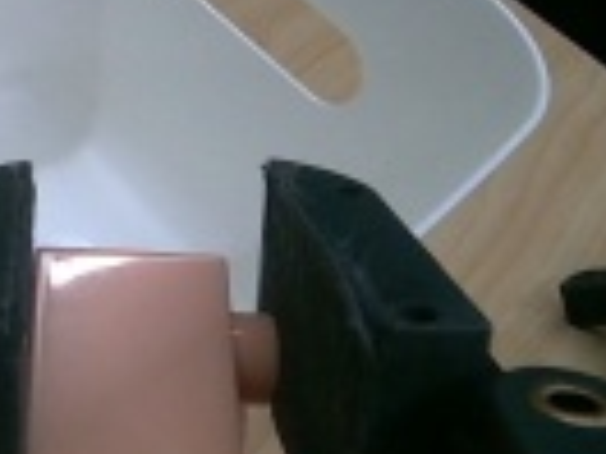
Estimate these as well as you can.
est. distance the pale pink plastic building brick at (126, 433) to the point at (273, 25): 40.1 cm
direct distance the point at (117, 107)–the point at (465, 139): 14.2 cm
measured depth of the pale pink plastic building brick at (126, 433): 9.0 cm
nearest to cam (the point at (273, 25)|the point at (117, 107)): The point at (117, 107)
